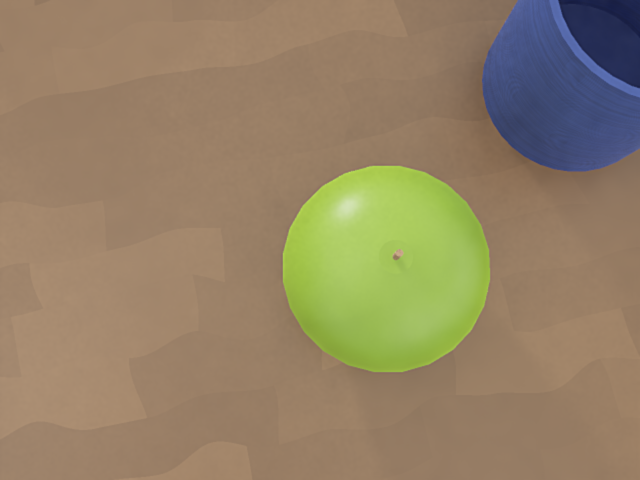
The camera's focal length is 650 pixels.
**Question:** I need to know which of pixel column 526, row 87 and pixel column 56, row 27 is farther from the camera.
**Answer:** Pixel column 56, row 27

**Question:** Which is the more faraway one, pixel column 509, row 81 or pixel column 349, row 330?
**Answer:** Pixel column 509, row 81

**Question:** Tell me how far into the scene pixel column 477, row 470 sits, measured from the camera. A rough figure will do.
**Answer:** 29 cm

**Question:** What is the depth value of pixel column 610, row 86? A rough figure will do.
**Answer:** 22 cm

**Question:** Depth to pixel column 102, row 135, please. A rough figure will do.
**Answer:** 31 cm

